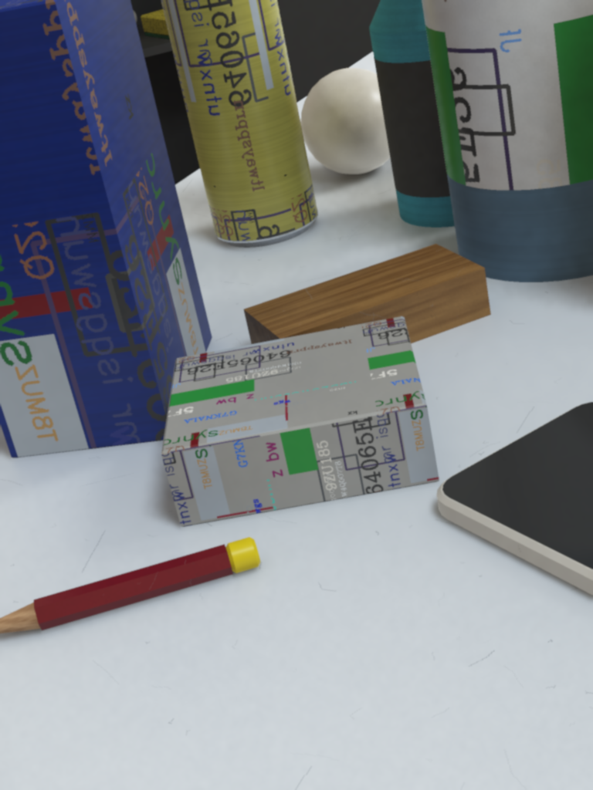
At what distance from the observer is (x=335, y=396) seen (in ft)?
1.32

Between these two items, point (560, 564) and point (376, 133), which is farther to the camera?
point (376, 133)

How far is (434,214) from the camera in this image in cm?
60.1

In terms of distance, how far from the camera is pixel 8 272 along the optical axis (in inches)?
17.12

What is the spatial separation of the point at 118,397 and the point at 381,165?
30.9 cm

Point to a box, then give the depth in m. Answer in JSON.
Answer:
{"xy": [296, 423], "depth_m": 0.390}

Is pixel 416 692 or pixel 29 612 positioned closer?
pixel 416 692

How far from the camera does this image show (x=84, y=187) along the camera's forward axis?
41.8cm

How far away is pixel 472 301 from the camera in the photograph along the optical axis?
1.632 feet

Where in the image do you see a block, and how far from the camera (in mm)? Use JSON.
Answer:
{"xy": [381, 293], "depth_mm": 491}

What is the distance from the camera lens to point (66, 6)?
0.40 metres

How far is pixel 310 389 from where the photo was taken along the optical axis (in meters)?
0.41

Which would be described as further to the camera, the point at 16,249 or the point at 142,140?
the point at 142,140

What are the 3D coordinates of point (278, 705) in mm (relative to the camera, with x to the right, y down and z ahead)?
(-5, 77, 318)

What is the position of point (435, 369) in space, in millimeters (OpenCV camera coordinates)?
(51, -9, 469)

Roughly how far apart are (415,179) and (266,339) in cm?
15.2

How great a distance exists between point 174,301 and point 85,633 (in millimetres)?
160

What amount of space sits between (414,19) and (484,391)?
7.97 inches

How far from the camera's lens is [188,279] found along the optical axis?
1.669ft
